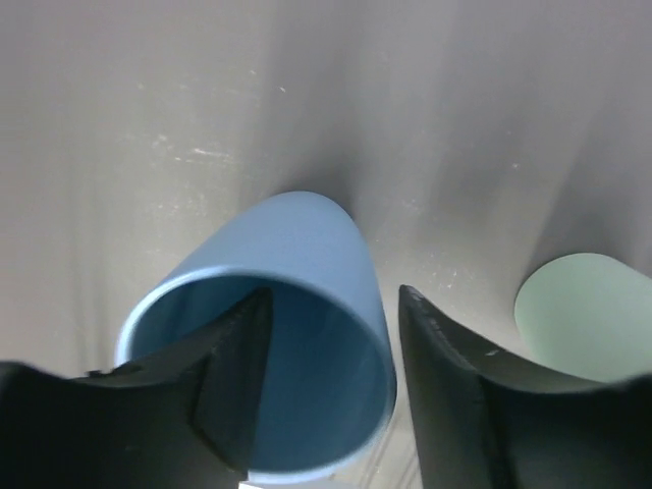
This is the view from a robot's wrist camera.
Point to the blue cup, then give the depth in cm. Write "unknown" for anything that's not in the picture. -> (294, 254), 10.6 centimetres
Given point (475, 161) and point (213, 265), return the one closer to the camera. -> point (213, 265)
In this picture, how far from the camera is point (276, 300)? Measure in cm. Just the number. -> 18.5
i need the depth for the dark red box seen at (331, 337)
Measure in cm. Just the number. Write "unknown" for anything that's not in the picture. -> unknown
